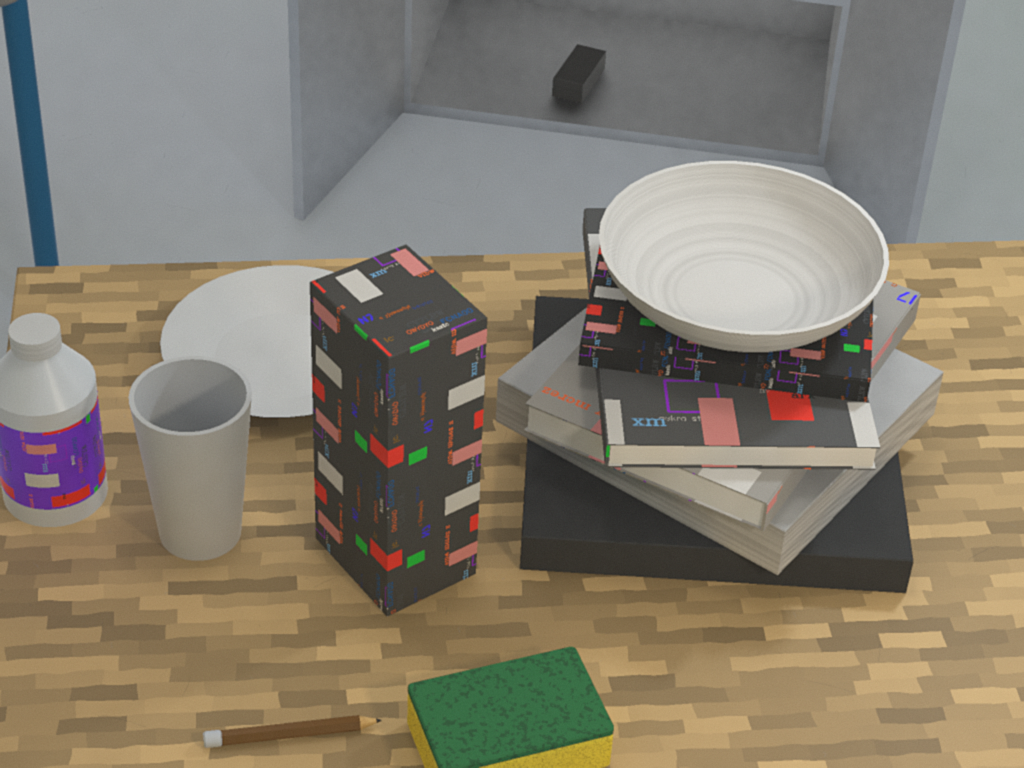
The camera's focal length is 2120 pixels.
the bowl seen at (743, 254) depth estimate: 4 ft
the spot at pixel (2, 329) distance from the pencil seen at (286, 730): 5 ft
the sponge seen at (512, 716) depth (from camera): 4 ft
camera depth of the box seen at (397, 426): 4 ft
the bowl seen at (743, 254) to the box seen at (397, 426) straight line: 1 ft
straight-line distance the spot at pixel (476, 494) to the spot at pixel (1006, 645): 1 ft
